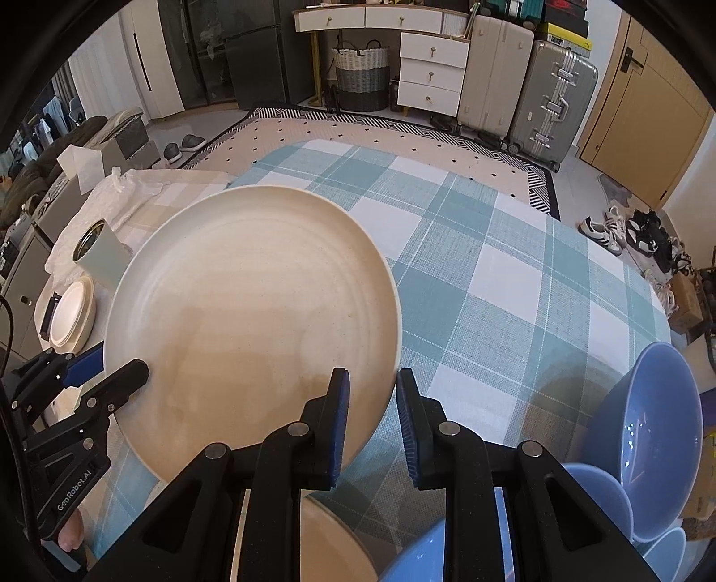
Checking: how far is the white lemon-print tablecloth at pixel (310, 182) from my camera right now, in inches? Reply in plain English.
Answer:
I can't answer that: there isn't a white lemon-print tablecloth in the photo.
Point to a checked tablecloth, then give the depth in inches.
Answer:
(492, 277), 10.0 inches
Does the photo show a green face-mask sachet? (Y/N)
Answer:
N
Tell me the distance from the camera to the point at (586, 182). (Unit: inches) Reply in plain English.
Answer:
I'd say 48.1 inches.
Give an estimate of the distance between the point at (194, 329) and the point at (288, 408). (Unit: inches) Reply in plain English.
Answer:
Roughly 3.1 inches.
